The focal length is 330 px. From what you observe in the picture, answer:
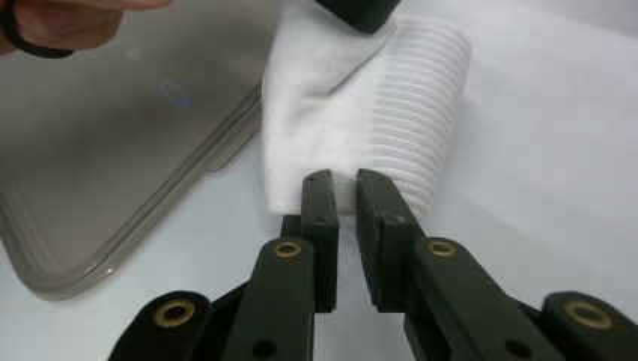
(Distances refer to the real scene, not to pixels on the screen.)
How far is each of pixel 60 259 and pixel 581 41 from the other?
0.258 meters

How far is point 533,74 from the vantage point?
137 mm

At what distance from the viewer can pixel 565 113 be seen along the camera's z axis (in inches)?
4.95

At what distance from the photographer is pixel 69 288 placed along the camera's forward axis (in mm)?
149

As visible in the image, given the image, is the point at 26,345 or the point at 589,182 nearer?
the point at 589,182

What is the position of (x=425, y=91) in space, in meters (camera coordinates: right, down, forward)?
(0.032, -0.027, 0.099)

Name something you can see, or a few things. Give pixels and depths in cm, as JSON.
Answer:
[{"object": "sock", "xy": [376, 97], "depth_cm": 10.2}]

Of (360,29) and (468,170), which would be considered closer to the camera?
(360,29)

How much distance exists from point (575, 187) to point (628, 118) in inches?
1.36

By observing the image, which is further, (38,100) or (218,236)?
(38,100)

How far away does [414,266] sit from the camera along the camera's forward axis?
66mm

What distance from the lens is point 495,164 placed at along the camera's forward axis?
125mm

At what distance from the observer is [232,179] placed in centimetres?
15.5

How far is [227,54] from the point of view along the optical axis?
0.633ft

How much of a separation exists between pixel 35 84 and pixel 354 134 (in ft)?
0.860

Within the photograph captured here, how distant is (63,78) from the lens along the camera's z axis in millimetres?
231

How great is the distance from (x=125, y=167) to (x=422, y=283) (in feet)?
0.556

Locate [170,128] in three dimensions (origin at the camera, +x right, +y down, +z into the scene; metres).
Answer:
(-0.081, -0.028, 0.179)
